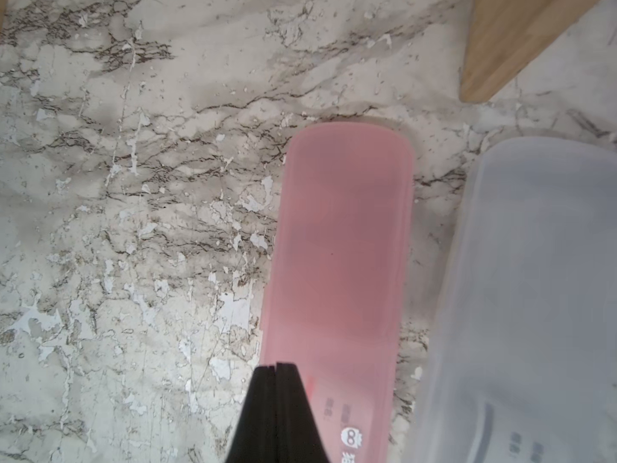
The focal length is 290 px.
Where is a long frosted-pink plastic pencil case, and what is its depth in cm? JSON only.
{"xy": [331, 309], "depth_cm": 17.1}
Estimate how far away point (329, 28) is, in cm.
19.6
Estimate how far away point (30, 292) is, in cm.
22.5
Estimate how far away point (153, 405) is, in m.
0.198
